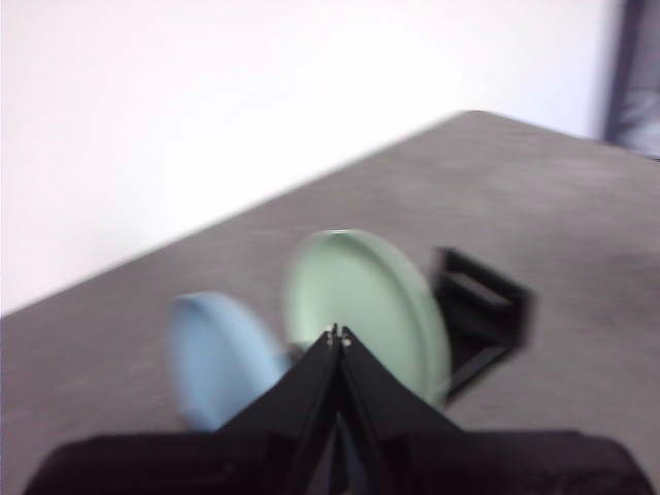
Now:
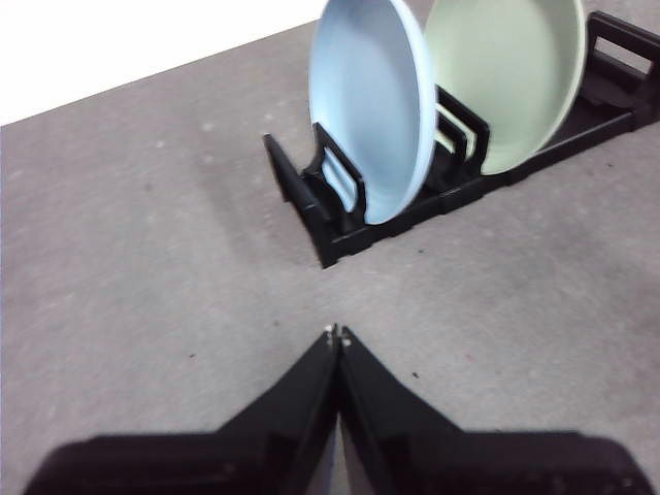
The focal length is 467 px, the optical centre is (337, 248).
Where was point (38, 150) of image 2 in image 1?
out of view
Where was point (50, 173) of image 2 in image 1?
out of view
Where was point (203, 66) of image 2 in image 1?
[53, 305]
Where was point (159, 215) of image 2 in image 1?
out of view
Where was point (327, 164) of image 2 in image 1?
hidden
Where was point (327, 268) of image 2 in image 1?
out of view
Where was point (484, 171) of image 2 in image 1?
hidden
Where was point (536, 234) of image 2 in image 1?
out of view
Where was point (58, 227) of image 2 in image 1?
out of view
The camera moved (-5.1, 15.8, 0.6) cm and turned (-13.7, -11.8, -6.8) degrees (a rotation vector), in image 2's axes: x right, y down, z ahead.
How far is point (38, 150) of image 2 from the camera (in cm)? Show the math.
In image 1: out of view, so can't triangulate
Estimated depth: about 65.5 cm
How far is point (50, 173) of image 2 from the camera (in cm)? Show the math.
In image 1: out of view, so can't triangulate
Estimated depth: about 61.3 cm
